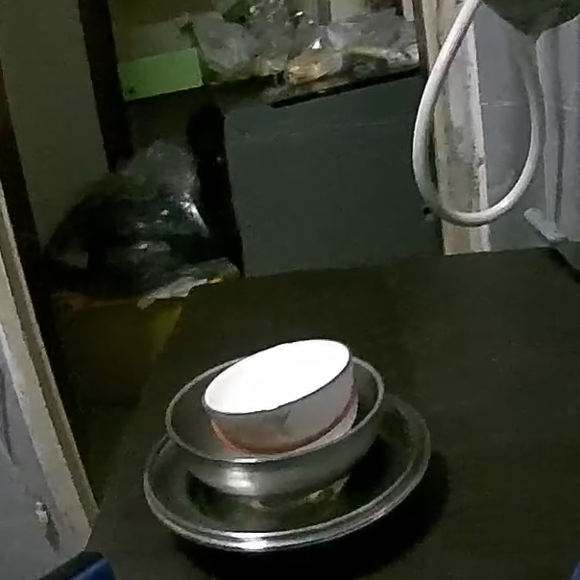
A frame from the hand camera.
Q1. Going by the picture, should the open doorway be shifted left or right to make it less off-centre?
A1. Right

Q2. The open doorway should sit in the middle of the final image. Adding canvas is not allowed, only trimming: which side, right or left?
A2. Right

